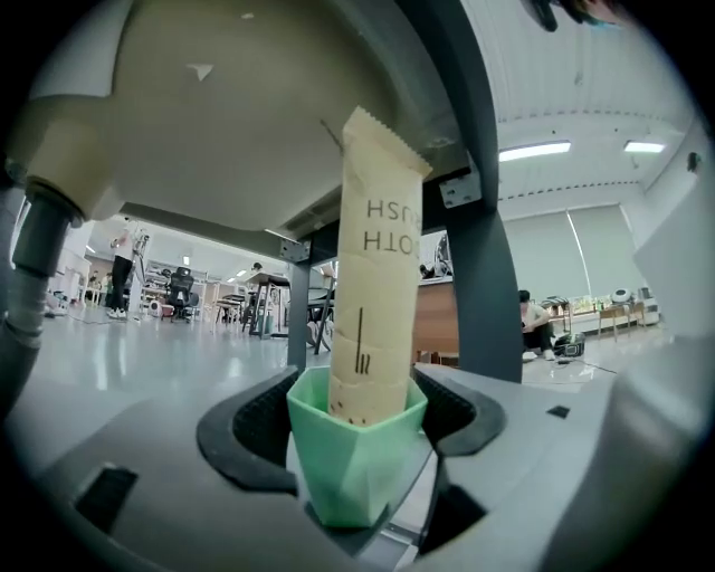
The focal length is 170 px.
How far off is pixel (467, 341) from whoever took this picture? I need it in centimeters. 15.5
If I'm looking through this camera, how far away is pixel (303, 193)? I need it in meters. 0.153
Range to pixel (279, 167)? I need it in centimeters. 11.3
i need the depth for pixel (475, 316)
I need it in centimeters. 15.5
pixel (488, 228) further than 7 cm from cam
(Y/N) Y
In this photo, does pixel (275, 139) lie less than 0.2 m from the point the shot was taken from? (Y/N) Y
